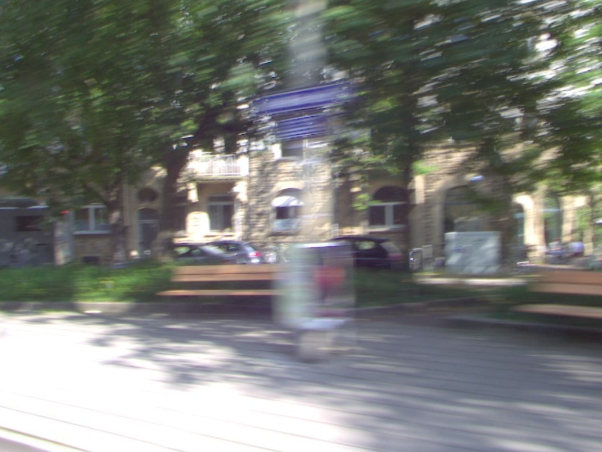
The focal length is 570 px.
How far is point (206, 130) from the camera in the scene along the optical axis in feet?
44.1

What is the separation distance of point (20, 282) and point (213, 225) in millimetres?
18783

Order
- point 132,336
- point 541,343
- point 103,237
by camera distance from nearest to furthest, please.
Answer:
point 541,343, point 132,336, point 103,237

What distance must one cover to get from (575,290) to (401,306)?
3499mm

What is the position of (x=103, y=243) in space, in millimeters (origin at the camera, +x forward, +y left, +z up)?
(28852, 10132, -864)

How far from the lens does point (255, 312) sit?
370 inches

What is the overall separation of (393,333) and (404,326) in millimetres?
559

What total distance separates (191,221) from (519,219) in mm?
15727

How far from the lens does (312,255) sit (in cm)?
590

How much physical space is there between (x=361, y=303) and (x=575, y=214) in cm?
2360

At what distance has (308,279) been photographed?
5.87 meters

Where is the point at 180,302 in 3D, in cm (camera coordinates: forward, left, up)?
(950, 203, -124)

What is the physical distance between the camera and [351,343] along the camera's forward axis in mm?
7092

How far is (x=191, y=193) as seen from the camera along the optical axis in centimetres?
2835

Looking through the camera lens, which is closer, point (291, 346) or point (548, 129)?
point (291, 346)

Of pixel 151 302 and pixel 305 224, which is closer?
pixel 305 224

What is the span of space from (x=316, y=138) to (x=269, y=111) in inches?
25.2

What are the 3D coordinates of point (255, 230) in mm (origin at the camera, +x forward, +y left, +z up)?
(28846, 2294, -239)

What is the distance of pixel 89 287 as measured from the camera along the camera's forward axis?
35.5ft

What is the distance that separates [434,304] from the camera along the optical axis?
10.1 meters

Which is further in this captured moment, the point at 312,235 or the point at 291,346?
the point at 291,346

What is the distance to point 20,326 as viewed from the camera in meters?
9.08

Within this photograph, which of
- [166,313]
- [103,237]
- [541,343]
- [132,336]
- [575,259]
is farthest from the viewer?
[103,237]
